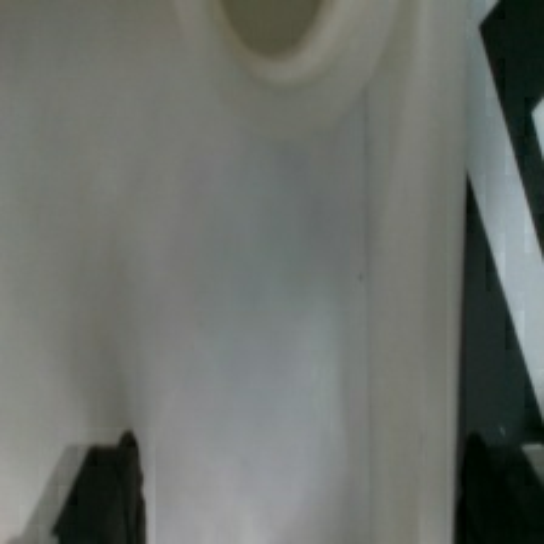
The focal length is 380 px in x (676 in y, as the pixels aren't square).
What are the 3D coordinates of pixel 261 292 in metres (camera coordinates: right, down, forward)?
(-0.004, 0.003, 0.095)

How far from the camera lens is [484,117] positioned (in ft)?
0.30

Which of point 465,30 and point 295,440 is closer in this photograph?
point 465,30

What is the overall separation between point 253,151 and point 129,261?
0.03 meters

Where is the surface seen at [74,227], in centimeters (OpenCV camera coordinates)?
(-4.1, -0.5, 7.8)

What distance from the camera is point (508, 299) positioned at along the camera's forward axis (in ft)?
0.34

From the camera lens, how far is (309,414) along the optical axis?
0.337 ft

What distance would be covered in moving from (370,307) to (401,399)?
1.6 cm

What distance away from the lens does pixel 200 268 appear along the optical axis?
9.1 cm

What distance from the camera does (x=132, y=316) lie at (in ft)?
0.27

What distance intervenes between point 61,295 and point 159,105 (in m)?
0.03

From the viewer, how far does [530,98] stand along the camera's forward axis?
94mm

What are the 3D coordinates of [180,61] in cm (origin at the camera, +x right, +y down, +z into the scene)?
(-1.8, -2.2, 7.4)

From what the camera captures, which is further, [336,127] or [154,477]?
[154,477]

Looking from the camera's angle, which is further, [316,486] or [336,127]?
[316,486]

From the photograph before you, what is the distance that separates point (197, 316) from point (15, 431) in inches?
1.68

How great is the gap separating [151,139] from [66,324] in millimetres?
29

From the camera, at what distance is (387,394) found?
0.09 meters

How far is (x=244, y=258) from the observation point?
0.09 m

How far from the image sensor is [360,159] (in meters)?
0.08

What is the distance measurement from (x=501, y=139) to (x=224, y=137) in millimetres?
69
